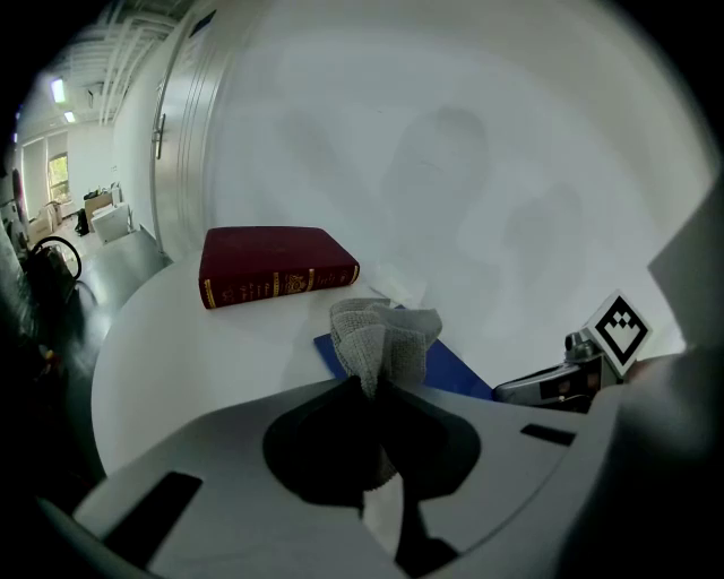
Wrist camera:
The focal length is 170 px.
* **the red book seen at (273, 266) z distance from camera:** 19.6 centimetres
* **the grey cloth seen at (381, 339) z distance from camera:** 10.3 centimetres
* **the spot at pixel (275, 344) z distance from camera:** 16.6 centimetres
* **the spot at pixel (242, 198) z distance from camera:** 50.5 centimetres
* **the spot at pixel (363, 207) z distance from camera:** 41.7 centimetres
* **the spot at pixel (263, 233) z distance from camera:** 25.1 centimetres
